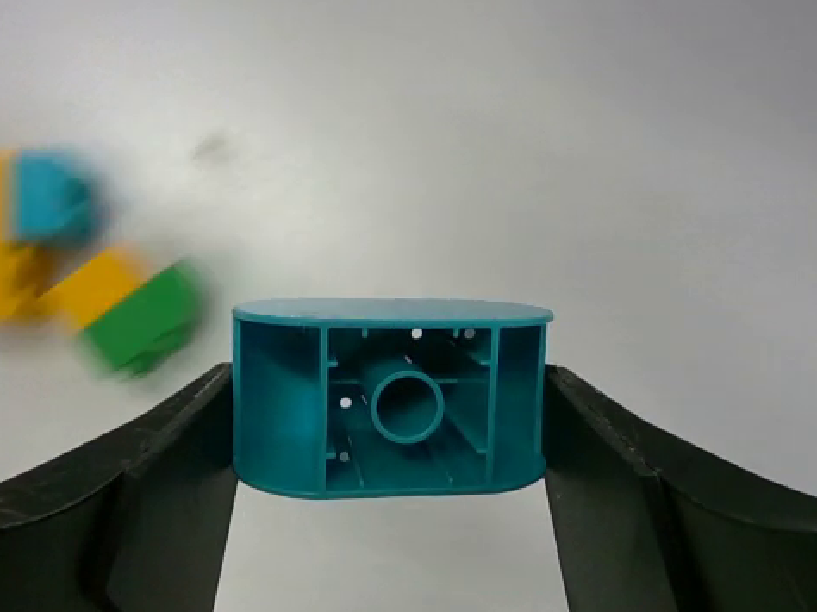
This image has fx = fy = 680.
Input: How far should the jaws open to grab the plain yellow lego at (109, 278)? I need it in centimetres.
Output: 1.9 cm
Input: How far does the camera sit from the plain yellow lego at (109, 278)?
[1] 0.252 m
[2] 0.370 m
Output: [1] 0.252 m
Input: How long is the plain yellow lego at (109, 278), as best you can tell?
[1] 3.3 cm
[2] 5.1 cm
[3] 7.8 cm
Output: [1] 3.3 cm
